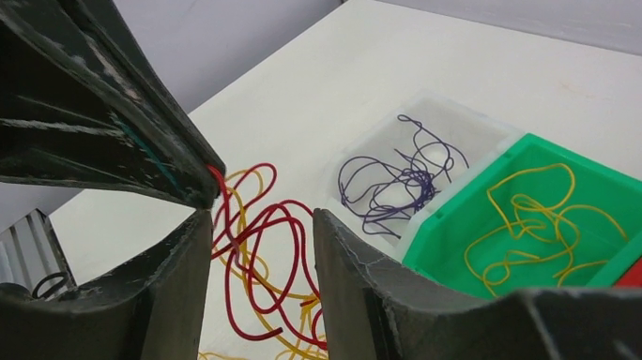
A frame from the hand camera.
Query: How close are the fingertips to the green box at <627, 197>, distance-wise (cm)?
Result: ~32.7 cm
